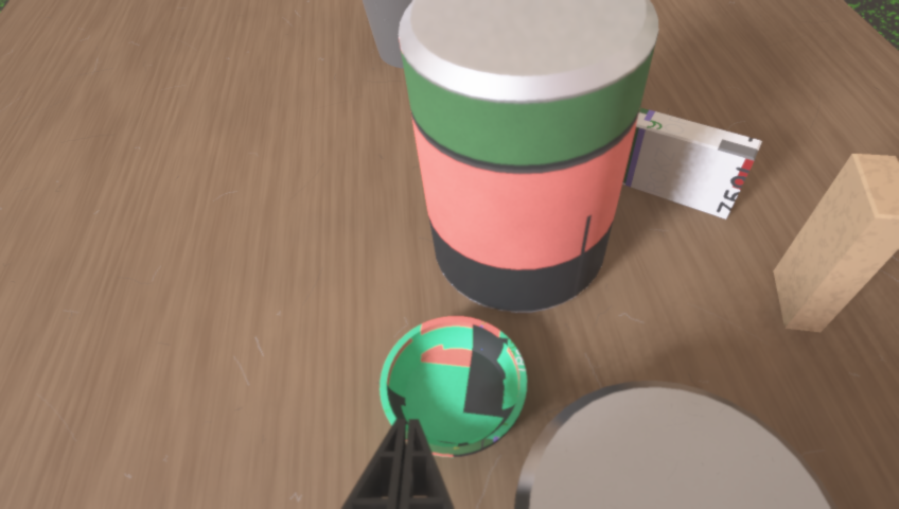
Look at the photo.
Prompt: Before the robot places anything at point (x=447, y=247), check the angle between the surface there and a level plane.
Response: 90°

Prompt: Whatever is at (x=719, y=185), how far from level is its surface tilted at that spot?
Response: 90°

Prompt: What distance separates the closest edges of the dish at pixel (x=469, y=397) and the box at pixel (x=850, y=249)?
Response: 4 in

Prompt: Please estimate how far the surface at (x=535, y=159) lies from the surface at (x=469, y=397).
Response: 4 in

